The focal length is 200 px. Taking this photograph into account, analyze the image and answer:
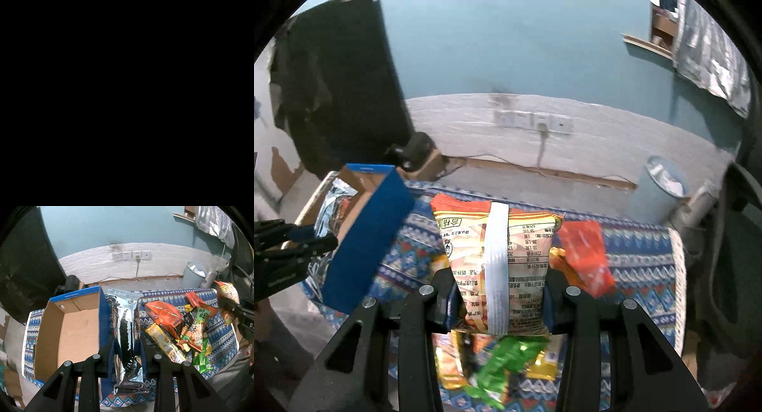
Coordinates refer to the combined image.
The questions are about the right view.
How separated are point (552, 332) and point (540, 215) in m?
0.057

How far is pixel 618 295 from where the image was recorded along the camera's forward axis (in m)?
0.276

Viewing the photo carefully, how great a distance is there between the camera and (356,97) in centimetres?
57.4

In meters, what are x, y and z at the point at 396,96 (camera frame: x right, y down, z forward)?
(-0.526, -0.559, 0.789)

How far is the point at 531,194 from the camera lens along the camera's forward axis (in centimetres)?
92.1

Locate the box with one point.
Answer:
(365, 237)

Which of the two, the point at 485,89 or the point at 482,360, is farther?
the point at 485,89

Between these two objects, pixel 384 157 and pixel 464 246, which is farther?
pixel 384 157

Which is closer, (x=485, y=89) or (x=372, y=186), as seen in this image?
(x=372, y=186)

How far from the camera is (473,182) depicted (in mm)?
1007

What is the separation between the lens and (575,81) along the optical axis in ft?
1.944

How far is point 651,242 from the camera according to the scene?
1.005 feet

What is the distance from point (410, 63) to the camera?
0.678 m

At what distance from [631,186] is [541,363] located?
3.199 feet

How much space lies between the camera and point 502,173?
102.0 centimetres

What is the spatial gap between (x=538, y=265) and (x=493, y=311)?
0.099ft

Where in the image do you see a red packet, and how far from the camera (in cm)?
(587,253), 28.9 cm

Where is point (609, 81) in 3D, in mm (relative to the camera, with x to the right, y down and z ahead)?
(408, -464, 539)

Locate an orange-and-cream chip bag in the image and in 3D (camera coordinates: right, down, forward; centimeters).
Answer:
(495, 249), at (-0.2, 1.9, 8.3)

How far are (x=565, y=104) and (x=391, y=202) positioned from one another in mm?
707
